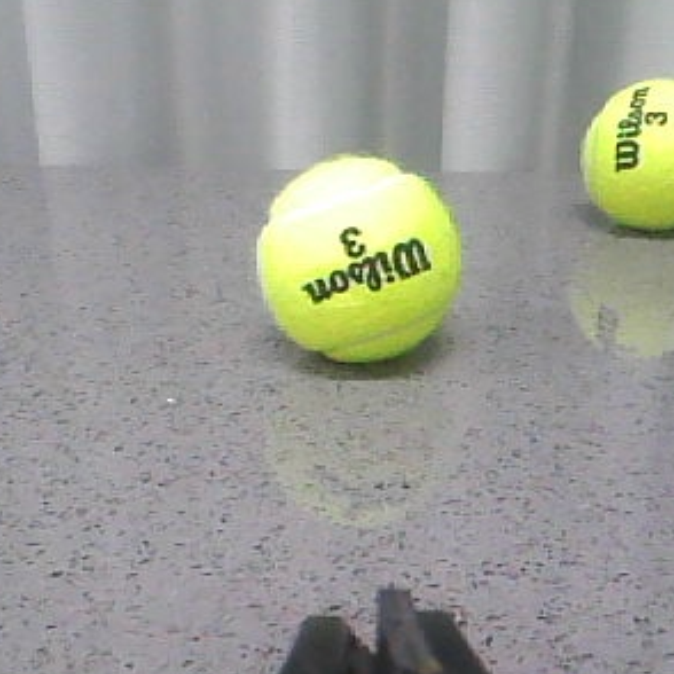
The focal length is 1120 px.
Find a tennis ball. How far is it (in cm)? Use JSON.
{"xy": [361, 241], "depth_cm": 35.1}
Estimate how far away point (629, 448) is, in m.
0.33
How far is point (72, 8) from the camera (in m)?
0.61
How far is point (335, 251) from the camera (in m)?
0.35
